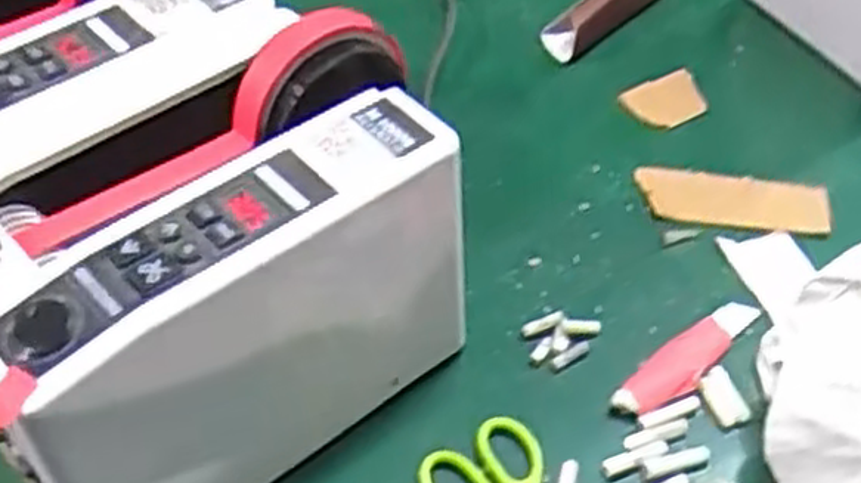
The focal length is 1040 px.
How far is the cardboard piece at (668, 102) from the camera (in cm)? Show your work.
Endpoints: (626, 111), (695, 80)
True size ≈ 4.9 cm
Apparent size = √((695 − 626)² + (111 − 80)²) = 76 px
Depth = focal length × true size / apparent size = 1040 × 4.9 / 76 = 67.1 cm
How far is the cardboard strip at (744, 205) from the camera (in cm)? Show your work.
Endpoints: (639, 190), (831, 212)
True size ≈ 11.7 cm
Apparent size = √((831 − 639)² + (212 − 190)²) = 193 px
Depth = focal length × true size / apparent size = 1040 × 11.7 / 193 = 63.0 cm
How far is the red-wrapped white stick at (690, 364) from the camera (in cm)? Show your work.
Endpoints: (623, 414), (751, 306)
True size ≈ 8.9 cm
Apparent size = √((751 − 623)² + (414 − 306)²) = 167 px
Depth = focal length × true size / apparent size = 1040 × 8.9 / 167 = 55.4 cm
